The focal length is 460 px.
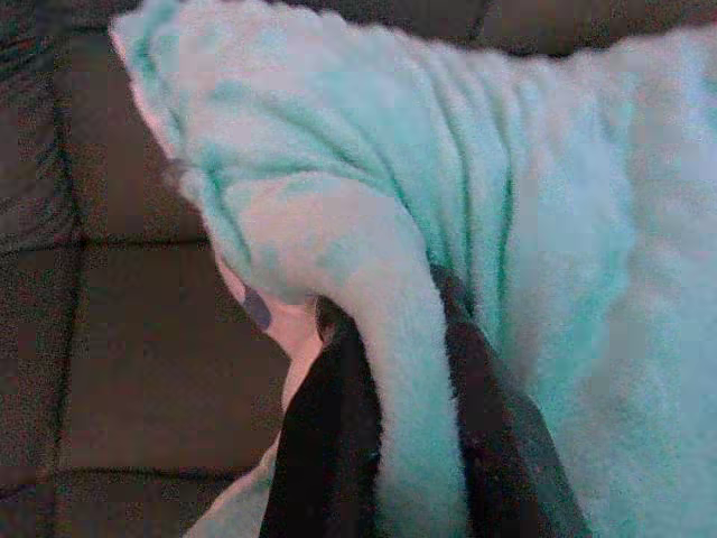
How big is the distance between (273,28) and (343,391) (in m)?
0.100

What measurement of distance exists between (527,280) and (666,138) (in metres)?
0.063

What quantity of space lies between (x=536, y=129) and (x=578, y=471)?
0.263 feet

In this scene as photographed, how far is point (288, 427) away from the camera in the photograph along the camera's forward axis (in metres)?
0.064

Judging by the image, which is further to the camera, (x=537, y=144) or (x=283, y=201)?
(x=537, y=144)

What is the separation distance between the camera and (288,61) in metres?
0.109

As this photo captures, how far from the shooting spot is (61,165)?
48.2cm

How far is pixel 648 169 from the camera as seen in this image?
0.117 metres

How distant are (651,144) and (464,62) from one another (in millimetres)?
54

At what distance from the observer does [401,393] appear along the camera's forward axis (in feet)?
0.196

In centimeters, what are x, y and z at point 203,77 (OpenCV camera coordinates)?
(-4.0, -4.8, 11.5)

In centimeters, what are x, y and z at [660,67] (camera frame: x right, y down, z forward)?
(8.6, -5.8, 13.0)

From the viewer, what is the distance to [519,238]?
0.100m

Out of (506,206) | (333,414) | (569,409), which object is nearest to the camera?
(333,414)

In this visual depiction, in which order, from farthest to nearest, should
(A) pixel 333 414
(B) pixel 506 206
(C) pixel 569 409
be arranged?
(B) pixel 506 206 > (C) pixel 569 409 > (A) pixel 333 414

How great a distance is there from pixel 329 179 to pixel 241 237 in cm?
2.4

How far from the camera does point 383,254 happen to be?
0.070m

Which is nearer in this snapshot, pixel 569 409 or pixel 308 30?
pixel 569 409

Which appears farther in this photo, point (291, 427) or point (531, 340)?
point (531, 340)

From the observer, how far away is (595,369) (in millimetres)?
86

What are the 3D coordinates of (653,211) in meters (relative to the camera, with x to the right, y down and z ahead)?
(0.070, -0.014, 0.109)

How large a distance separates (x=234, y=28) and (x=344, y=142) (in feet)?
0.169

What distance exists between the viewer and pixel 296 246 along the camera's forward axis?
0.082m
